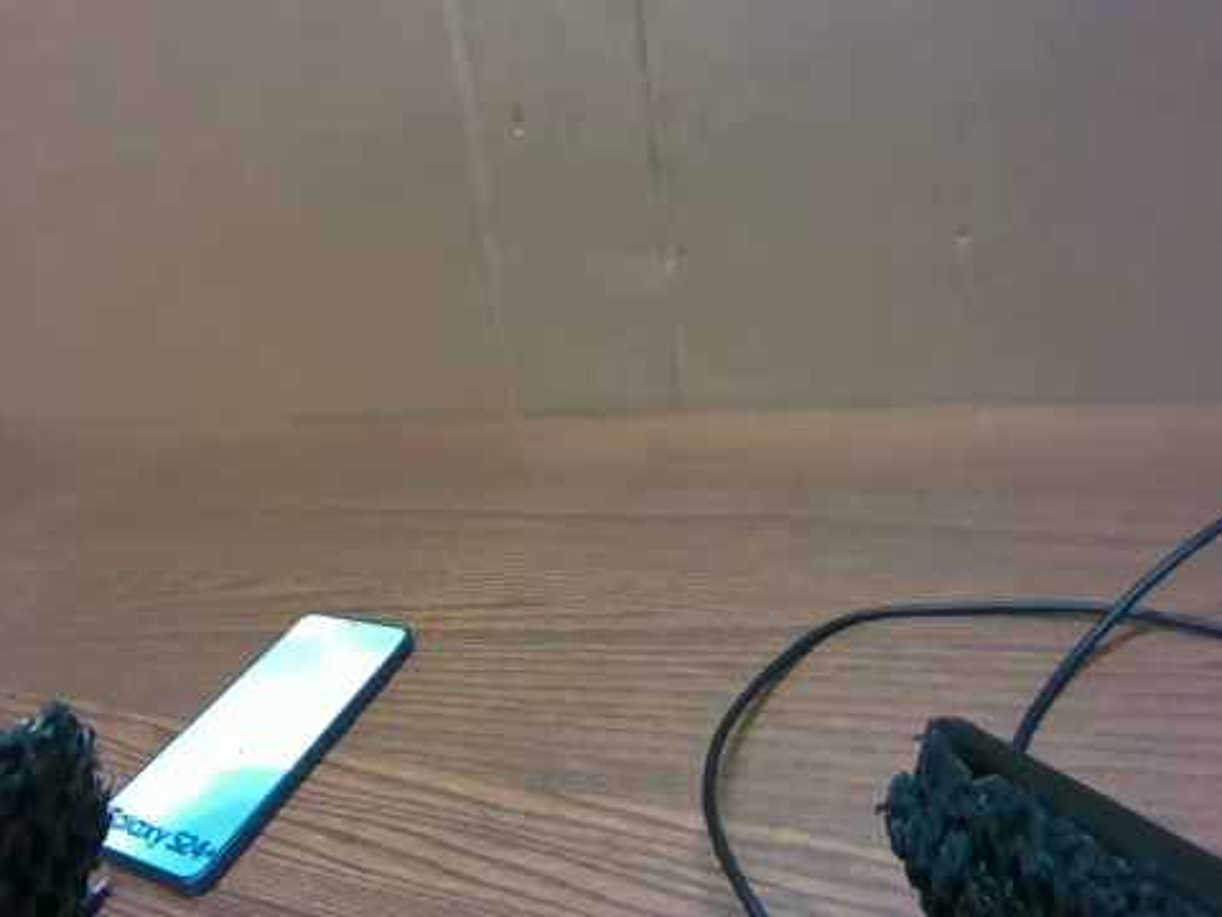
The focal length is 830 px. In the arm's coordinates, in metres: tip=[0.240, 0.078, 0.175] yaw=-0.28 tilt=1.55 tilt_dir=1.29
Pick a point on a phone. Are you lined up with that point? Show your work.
Phone: at (204, 798)
Where the gripper would land, going straight down: below the picture
Gap right in the picture ≈ -0.167 m
Gap up in the picture ≈ 0.181 m
Picture right, in the arm's axes = (cos(yaw), sin(yaw)) = (cos(-0.28), sin(-0.28)) = (0.961, -0.276)
Picture up, in the arm's axes = (-sin(yaw), cos(yaw)) = (0.276, 0.961)
Move = gap right × picture right + gap up × picture up = -0.167 × (0.961, -0.276) + 0.181 × (0.276, 0.961) = (-0.111, 0.220) m
Goal = tip + move = (0.240, 0.078) + (-0.111, 0.220) = (0.129, 0.298) m
Distance to move = √((-0.111)² + 0.220²) = 0.246 m
Lined up (within 0.02 m)? 0.246 ≥ 0.02, so no
